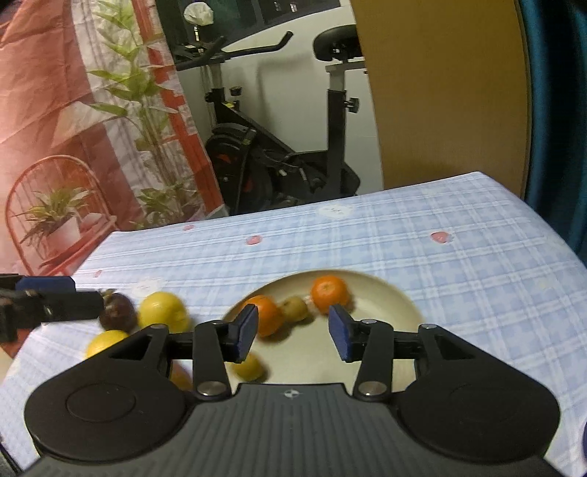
<question>Depth estimate for the lemon located at (161,310), please. Answer in a sentence. Don't guess: give "none" if it isn't shown.</question>
<answer>The depth of the lemon located at (161,310) is 25.6 centimetres.</answer>
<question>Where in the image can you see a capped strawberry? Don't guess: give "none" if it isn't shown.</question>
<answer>none</answer>
<question>Find the plate. Give the pixel, then the depth in cm. Don't guess: give "none" if it isn't shown.</question>
<answer>(396,293), 22.7 centimetres</answer>
<question>If I'm looking through this camera, how far away is the blue checked tablecloth located at (458,279)? Answer in a sentence. Don't guess: give "none" if it isn't shown.</question>
<answer>The distance from the camera to the blue checked tablecloth located at (458,279) is 24.7 centimetres.</answer>
